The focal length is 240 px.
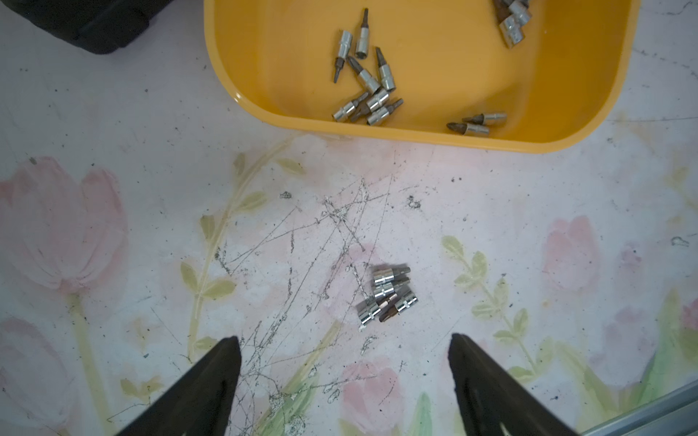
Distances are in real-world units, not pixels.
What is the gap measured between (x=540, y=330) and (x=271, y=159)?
286mm

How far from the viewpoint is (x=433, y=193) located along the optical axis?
0.701 feet

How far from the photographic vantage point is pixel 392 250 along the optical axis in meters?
0.218

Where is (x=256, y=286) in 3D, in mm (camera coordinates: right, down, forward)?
(-78, 61, 216)

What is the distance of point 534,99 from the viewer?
19.7 cm

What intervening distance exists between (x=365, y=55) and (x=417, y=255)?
16.0cm

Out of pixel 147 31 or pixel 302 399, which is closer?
pixel 147 31

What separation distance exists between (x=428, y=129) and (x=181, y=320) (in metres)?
0.264

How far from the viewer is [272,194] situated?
0.209 m

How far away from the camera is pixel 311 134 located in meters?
0.205

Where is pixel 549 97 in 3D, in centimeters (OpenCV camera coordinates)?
(15.4, -8.1, 18.4)

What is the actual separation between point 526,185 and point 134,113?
335 mm

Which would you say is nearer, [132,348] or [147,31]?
[147,31]

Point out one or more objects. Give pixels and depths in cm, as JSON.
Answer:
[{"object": "storage box", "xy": [453, 68], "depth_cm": 20.0}]

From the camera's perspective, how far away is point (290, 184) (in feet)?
0.685

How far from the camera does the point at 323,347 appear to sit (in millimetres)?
224

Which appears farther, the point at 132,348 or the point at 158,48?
the point at 132,348

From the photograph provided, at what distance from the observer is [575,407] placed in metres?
0.238
